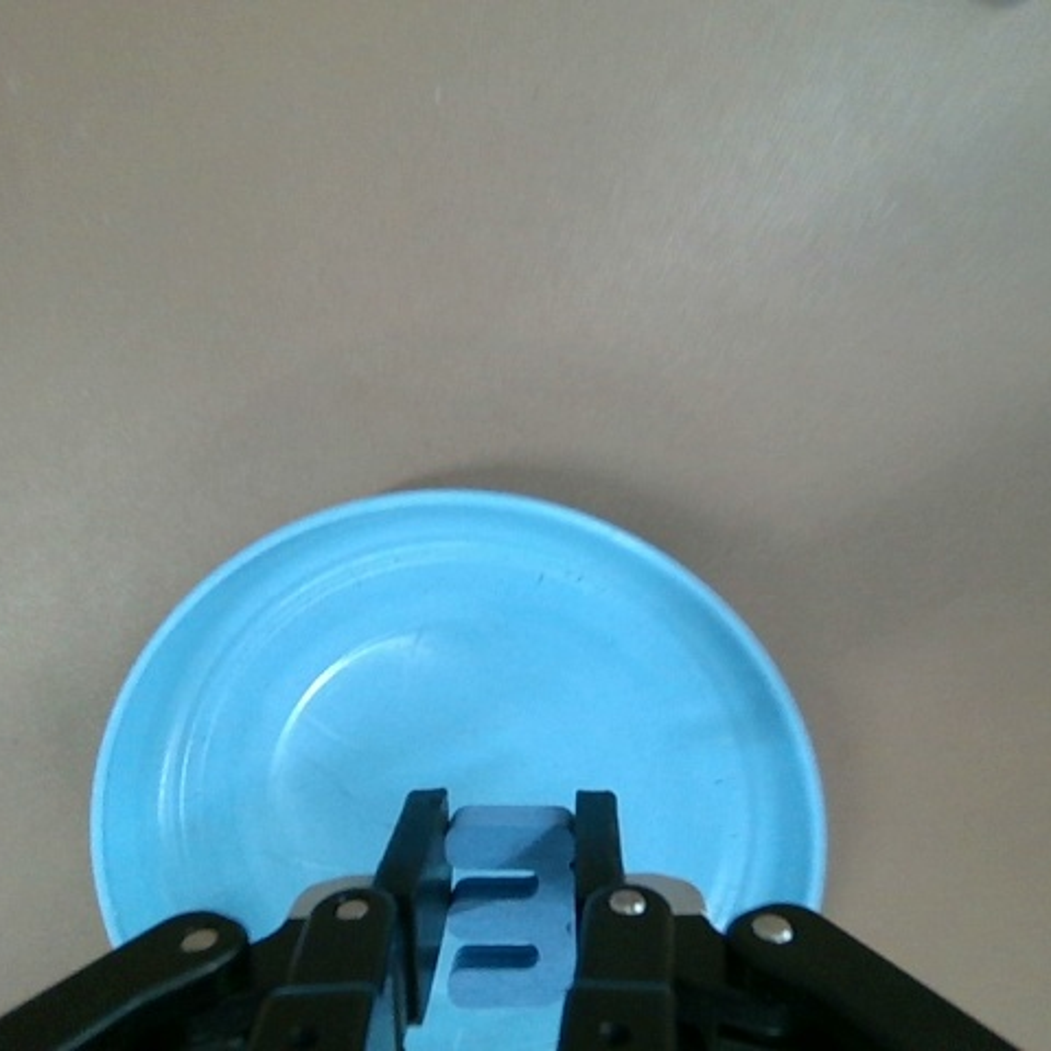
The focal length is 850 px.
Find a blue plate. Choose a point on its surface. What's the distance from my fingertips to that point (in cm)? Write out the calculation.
Where the fingertips would meet: pixel (509, 837), depth ≈ 16.4 cm
Blue plate: pixel (489, 647), depth ≈ 23.9 cm
Ahead = object depth - fingertip depth = 23.9 - 16.4 = 7.5 cm
Right of the fingertips ≈ -1.1 cm
Down from the fingertips ≈ -2.7 cm
Distance = √(ahead² + right² + down²) = √(7.5² + (-1.1)² + (-2.7)²) = 8.0 cm
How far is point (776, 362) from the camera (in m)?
0.235
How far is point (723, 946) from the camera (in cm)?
11.2
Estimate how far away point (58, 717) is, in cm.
25.1
